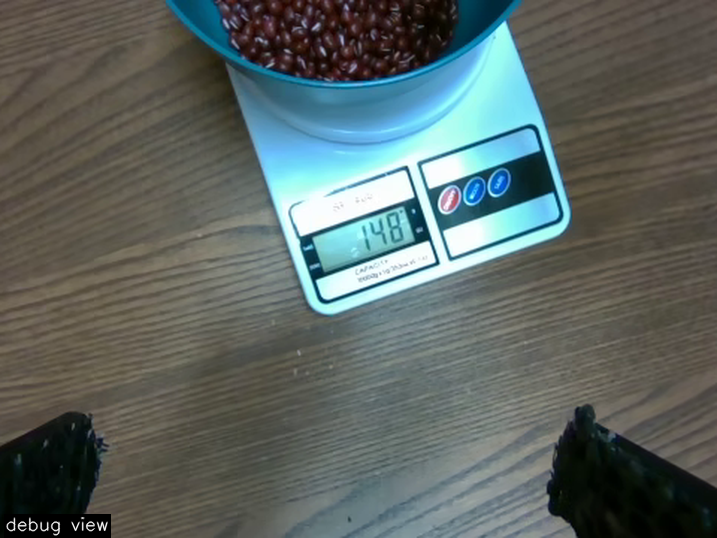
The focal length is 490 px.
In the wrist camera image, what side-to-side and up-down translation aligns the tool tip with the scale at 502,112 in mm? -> Move 90 mm to the right and 34 mm up.
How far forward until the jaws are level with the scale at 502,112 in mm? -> 201 mm ahead.
